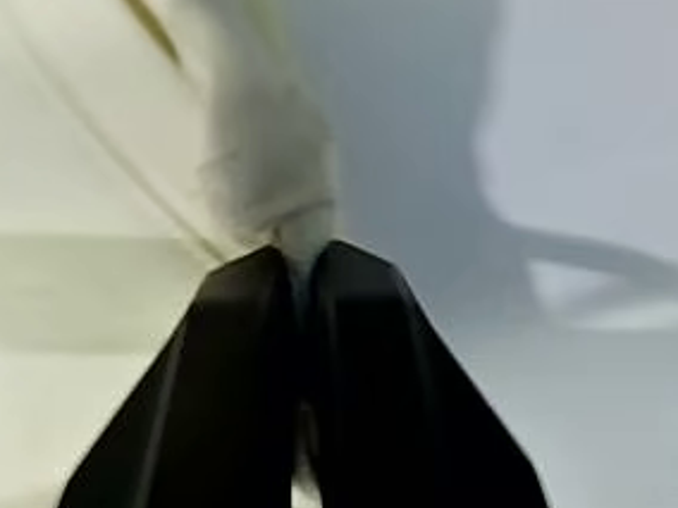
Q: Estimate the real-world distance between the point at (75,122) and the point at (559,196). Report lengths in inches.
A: about 3.3 in
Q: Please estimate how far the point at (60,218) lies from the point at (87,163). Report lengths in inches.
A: about 0.4 in
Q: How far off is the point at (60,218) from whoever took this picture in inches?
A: about 4.3 in
